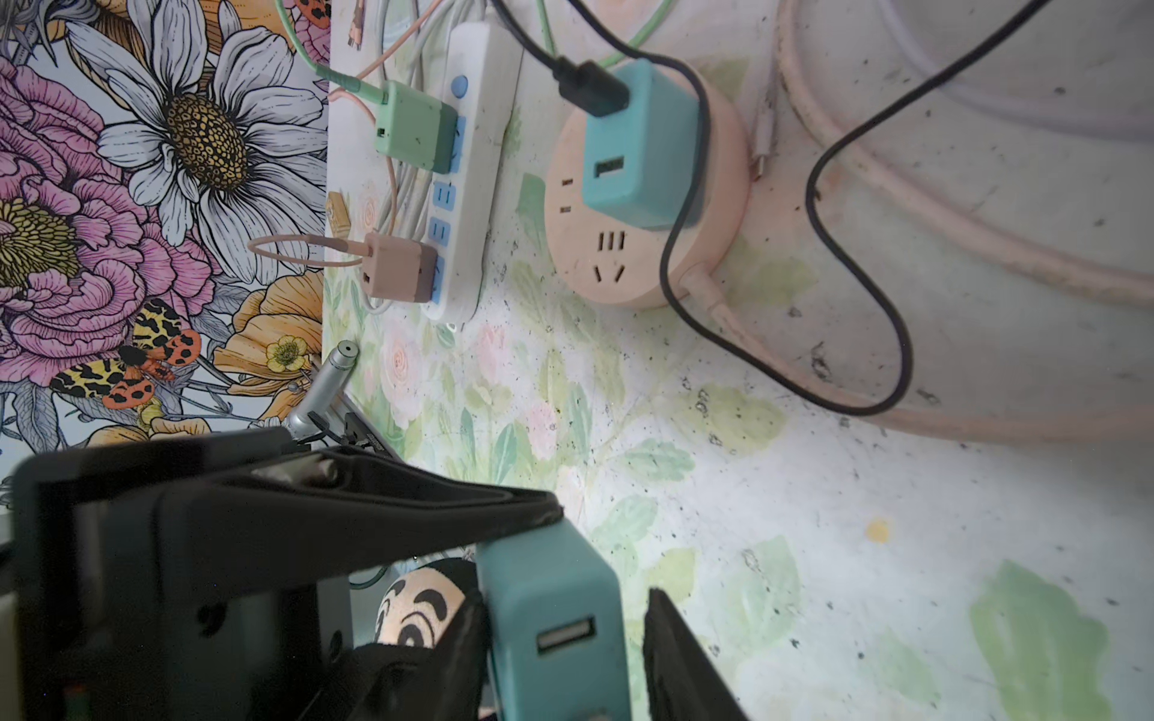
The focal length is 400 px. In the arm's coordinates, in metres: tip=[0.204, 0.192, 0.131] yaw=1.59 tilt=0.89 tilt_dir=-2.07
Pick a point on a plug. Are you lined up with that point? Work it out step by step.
Plug: pixel (643, 141)
Where the gripper would land, going straight down: (761, 490)
Error right in the image ~ -0.014 m
Error up in the image ~ 0.118 m
Image right, in the arm's axes = (cos(yaw), sin(yaw)) = (cos(1.59), sin(1.59)) = (-0.019, 1.000)
Image up, in the arm's axes = (-sin(yaw), cos(yaw)) = (-1.000, -0.019)
Move = error right * image right + error up * image up = -0.014 * (-0.019, 1.000) + 0.118 * (-1.000, -0.019) = (-0.118, -0.016) m
New position = tip + move = (0.204, 0.192) + (-0.118, -0.016) = (0.086, 0.176) m
Distance to move = sqrt((-0.118)**2 + (-0.016)**2) = 0.119 m
Lined up (within 0.02 m)? 0.119 >= 0.02, so no
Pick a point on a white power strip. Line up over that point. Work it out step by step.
White power strip: pixel (482, 63)
Where the gripper would land, going straight down: (761, 490)
Error right in the image ~ -0.167 m
Error up in the image ~ 0.228 m
Image right, in the arm's axes = (cos(yaw), sin(yaw)) = (cos(1.59), sin(1.59)) = (-0.019, 1.000)
Image up, in the arm's axes = (-sin(yaw), cos(yaw)) = (-1.000, -0.019)
Move = error right * image right + error up * image up = -0.167 * (-0.019, 1.000) + 0.228 * (-1.000, -0.019) = (-0.225, -0.171) m
New position = tip + move = (0.204, 0.192) + (-0.225, -0.171) = (-0.021, 0.021) m
Distance to move = sqrt((-0.225)**2 + (-0.171)**2) = 0.283 m
Lined up to begin with (within 0.02 m)? 0.283 >= 0.02, so no
